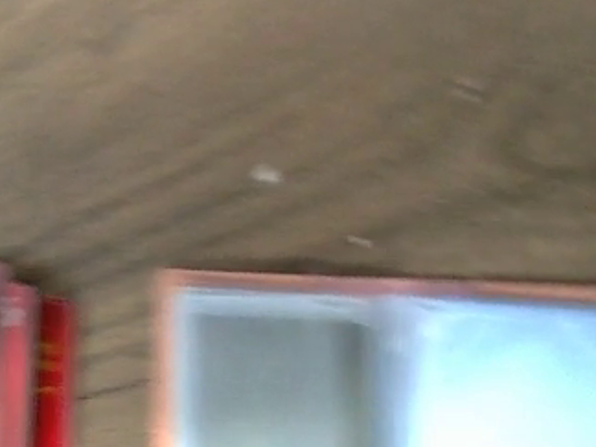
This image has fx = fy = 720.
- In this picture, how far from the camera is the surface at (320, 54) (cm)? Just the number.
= 20.2
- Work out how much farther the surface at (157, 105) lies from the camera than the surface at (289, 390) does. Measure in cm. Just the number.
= 4.4
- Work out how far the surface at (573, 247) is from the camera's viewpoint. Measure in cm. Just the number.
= 16.5
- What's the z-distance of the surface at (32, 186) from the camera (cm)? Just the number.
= 26.5
